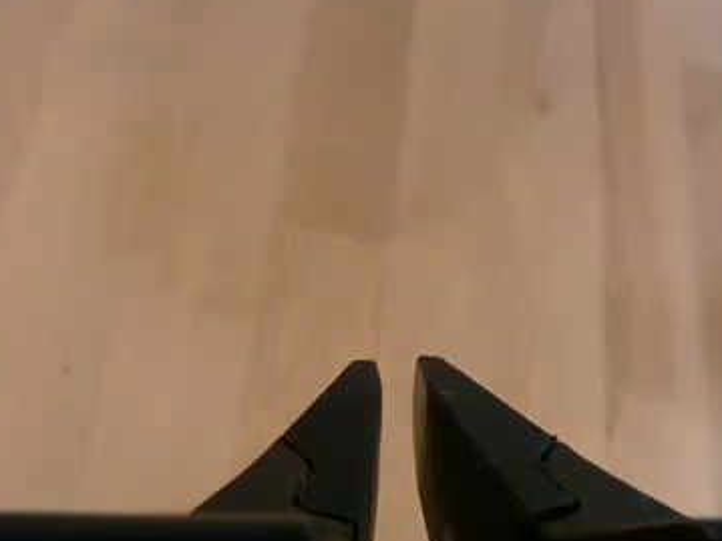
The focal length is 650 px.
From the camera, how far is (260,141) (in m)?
0.27

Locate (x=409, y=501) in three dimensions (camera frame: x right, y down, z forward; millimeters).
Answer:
(17, 82, 230)

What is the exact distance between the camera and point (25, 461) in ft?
0.67

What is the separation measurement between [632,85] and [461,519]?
304 mm

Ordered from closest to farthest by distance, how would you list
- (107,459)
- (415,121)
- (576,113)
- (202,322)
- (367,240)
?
(107,459) < (202,322) < (367,240) < (415,121) < (576,113)

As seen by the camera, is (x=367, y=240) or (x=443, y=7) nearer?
(x=367, y=240)

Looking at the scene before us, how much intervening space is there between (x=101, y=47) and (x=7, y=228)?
0.284 feet

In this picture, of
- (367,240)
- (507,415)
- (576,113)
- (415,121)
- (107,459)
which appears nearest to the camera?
(507,415)

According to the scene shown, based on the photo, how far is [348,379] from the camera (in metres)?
0.10

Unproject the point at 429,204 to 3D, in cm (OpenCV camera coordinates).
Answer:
(2.8, -2.8, 27.5)

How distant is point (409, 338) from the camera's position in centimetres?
25.1

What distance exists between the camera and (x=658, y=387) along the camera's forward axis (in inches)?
10.68

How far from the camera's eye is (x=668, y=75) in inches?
13.26

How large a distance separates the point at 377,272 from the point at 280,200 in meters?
0.05

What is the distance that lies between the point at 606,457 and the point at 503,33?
20.0 centimetres

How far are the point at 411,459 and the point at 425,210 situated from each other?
101 mm

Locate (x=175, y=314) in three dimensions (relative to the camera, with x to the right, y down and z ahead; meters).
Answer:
(-0.067, 0.016, 0.232)

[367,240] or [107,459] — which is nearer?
[107,459]

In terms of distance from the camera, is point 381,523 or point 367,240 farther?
point 367,240

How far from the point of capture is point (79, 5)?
0.27 m

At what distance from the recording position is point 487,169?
0.946 feet

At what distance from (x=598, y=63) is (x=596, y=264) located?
11.0 cm

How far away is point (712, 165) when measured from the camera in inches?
12.70
